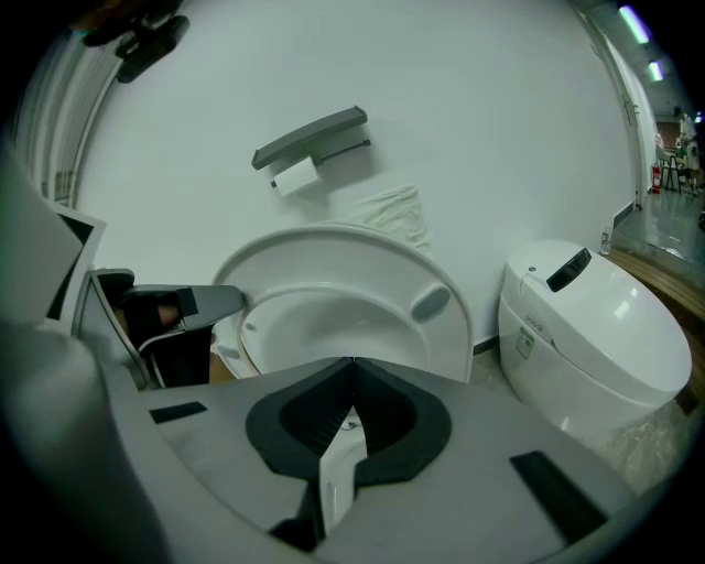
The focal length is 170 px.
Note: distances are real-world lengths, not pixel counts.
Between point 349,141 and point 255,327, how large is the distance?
0.488 meters

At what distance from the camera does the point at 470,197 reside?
0.425 meters

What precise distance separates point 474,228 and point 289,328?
0.585 meters

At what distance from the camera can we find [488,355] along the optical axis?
2.175ft

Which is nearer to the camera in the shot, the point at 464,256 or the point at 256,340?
the point at 256,340

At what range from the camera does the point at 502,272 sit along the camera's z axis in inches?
20.26

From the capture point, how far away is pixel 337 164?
1.317ft

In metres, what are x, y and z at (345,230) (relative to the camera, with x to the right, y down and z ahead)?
(-0.011, -0.050, 0.176)

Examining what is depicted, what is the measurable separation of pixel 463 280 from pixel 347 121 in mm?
591

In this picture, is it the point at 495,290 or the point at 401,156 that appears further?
the point at 495,290

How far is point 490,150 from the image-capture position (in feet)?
1.169

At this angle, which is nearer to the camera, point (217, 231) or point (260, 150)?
point (260, 150)

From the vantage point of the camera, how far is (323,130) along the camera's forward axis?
0.295 meters

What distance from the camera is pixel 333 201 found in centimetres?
44.3

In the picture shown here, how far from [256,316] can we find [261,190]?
386mm

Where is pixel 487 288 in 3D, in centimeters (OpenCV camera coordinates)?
(51.1, 4.4, 54.6)

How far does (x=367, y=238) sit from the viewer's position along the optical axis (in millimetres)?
178
